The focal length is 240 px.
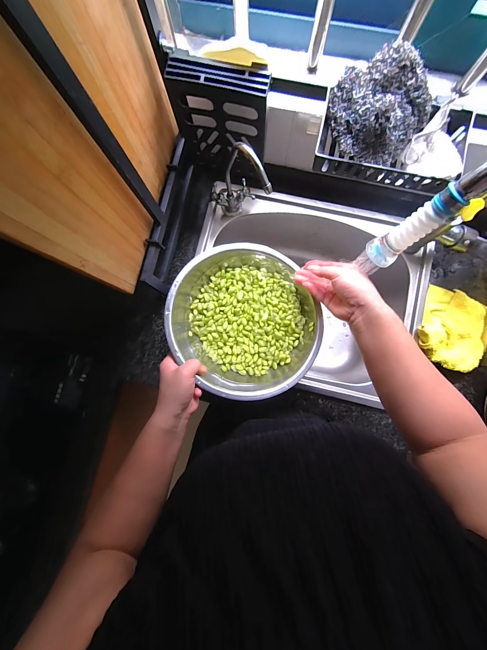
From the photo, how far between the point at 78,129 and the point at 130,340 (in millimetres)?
368

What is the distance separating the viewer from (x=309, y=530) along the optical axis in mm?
196

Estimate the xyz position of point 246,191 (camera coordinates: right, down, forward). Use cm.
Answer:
(0.6, -26.9, 48.7)

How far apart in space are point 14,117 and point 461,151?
1.492ft

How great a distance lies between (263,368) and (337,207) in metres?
0.38

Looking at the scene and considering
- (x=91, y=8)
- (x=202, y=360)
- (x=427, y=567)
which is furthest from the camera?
(x=202, y=360)

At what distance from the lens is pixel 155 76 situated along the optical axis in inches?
13.18

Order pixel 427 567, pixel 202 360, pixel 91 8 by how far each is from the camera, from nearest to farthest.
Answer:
pixel 427 567, pixel 91 8, pixel 202 360

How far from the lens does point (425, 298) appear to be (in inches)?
19.48

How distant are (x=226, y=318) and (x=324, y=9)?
1.405ft

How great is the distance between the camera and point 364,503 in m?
0.20

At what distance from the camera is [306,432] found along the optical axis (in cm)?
28.2

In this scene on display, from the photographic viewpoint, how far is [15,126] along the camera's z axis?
0.18 metres

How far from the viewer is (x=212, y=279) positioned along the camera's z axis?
1.446ft

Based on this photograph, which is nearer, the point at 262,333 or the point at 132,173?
the point at 132,173

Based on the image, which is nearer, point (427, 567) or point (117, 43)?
point (427, 567)

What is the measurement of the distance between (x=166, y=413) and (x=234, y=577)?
19.5 centimetres

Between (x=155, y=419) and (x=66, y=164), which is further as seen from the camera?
(x=155, y=419)

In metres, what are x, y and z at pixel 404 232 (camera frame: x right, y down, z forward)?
(0.187, -0.107, 0.282)

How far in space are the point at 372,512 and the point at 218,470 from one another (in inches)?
5.53

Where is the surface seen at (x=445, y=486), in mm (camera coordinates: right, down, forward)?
(210, 168, 251)

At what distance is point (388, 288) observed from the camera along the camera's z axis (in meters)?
0.53

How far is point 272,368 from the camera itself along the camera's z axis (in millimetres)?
437
